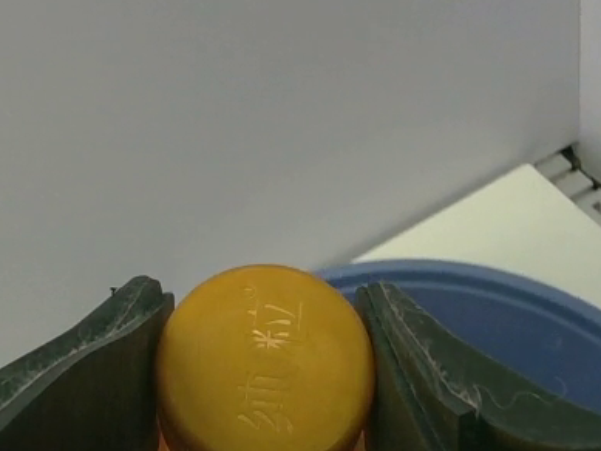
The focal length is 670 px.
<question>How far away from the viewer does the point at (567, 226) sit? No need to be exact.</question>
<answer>around 588 millimeters</answer>
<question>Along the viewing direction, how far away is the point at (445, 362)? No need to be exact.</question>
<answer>around 96 millimeters</answer>
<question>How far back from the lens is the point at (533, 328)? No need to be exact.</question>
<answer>around 261 millimeters</answer>
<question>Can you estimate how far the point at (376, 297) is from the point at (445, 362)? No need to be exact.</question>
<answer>around 36 millimeters</answer>
